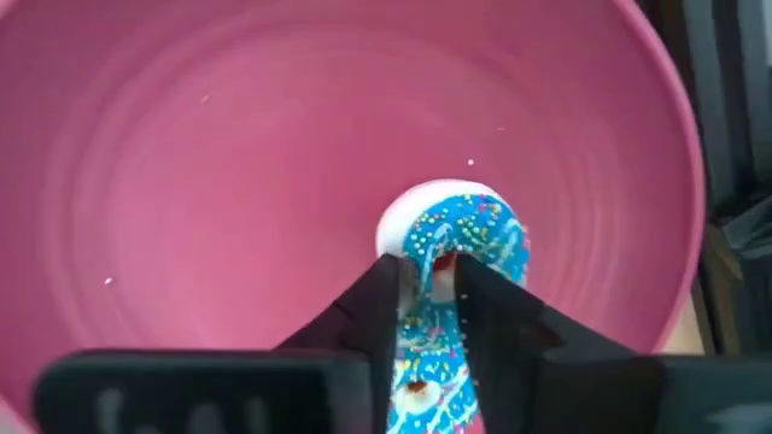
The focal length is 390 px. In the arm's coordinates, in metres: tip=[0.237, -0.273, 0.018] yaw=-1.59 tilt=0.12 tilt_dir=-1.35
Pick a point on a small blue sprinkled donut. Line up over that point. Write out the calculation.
Small blue sprinkled donut: at (452, 261)
Where the gripper would land: (421, 281)
Gap right in the picture ≈ 0.007 m
Gap up in the picture ≈ 0.008 m
Picture right, in the arm's axes = (cos(yaw), sin(yaw)) = (cos(-1.59), sin(-1.59)) = (-0.019, -1.000)
Picture up, in the arm's axes = (-sin(yaw), cos(yaw)) = (1.000, -0.019)
Move = gap right × picture right + gap up × picture up = 0.007 × (-0.019, -1.000) + 0.008 × (1.000, -0.019) = (0.008, -0.007) m
Target = tip + move = (0.237, -0.273) + (0.008, -0.007) = (0.245, -0.280) m
Distance to move = √(0.008² + (-0.007)²) = 0.011 m
Already lined up (within 0.02 m)? 0.011 < 0.02, so yes
